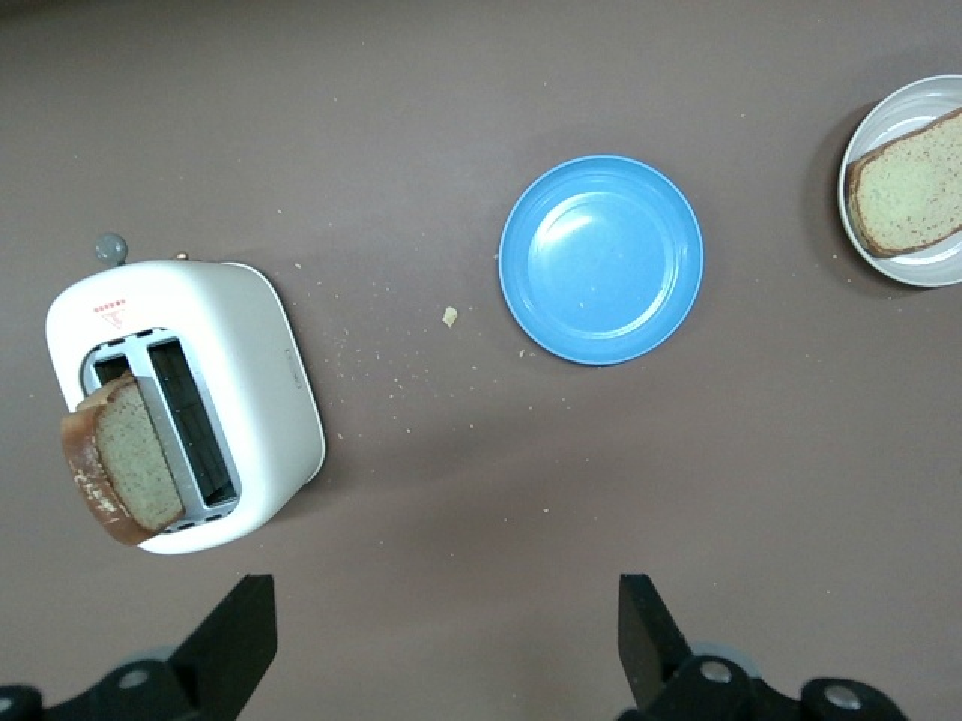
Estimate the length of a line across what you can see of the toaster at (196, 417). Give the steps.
Real span: about 21.6 cm
Opposite edges: (140, 262), (240, 536)
Span in the image = sqrt((240 - 140)^2 + (536 - 262)^2) = 292 px
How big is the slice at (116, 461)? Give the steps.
Real span: about 10.3 cm
Opposite edges: (91, 394), (146, 538)
Span in the image = sqrt((146 - 91)^2 + (538 - 394)^2) = 154 px
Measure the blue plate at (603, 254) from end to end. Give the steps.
Real span: about 19.9 cm
Opposite edges: (601, 156), (601, 364)
Span in the image = 364 - 156 = 208 px
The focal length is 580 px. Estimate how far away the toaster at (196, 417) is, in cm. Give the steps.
Distance from the camera = focal length * real span / span in the image = 580 * 21.6 / 292 = 42.9 cm
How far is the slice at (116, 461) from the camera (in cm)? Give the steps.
Distance from the camera = focal length * real span / span in the image = 580 * 10.3 / 154 = 38.8 cm
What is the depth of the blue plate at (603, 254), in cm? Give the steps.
Distance from the camera = focal length * real span / span in the image = 580 * 19.9 / 208 = 55.5 cm
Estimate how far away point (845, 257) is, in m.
0.587
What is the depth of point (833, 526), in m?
0.622
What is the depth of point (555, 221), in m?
0.566
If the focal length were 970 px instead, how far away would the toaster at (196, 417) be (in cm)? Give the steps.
Distance from the camera = focal length * real span / span in the image = 970 * 21.6 / 292 = 71.8 cm
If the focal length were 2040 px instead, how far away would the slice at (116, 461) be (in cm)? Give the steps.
Distance from the camera = focal length * real span / span in the image = 2040 * 10.3 / 154 = 136.4 cm
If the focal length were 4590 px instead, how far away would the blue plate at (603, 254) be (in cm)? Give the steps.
Distance from the camera = focal length * real span / span in the image = 4590 * 19.9 / 208 = 439.1 cm
